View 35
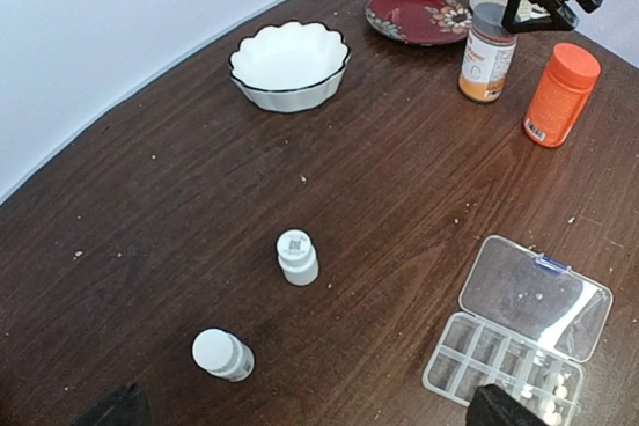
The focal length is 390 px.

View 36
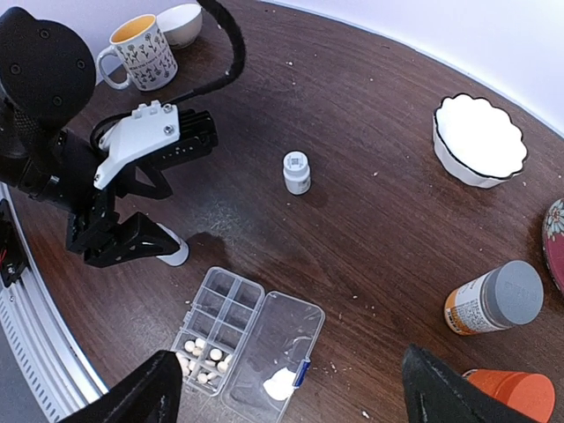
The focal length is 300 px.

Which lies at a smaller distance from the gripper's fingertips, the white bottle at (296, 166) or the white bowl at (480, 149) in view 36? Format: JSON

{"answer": "white bottle"}

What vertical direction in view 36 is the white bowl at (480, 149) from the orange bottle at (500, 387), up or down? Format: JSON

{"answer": "up"}

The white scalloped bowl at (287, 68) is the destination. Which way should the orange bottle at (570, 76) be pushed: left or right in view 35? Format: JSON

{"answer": "left"}

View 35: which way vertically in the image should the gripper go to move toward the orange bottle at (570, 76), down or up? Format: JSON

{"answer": "up"}

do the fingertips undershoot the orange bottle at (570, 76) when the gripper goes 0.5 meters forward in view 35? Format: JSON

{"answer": false}

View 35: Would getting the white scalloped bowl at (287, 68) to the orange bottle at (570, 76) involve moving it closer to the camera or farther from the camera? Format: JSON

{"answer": "closer"}

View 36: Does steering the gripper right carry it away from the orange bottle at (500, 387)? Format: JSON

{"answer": false}

